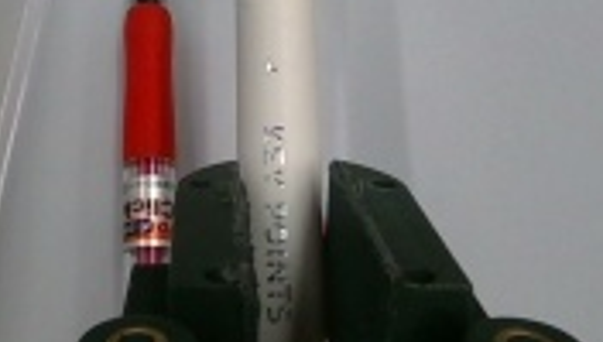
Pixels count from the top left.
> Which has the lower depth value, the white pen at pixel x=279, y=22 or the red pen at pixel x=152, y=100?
the white pen
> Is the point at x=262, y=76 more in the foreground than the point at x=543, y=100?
yes
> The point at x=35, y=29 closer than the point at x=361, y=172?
no
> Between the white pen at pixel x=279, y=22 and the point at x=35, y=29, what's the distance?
around 10.1 centimeters
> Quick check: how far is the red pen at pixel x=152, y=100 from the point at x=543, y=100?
around 9.5 centimeters
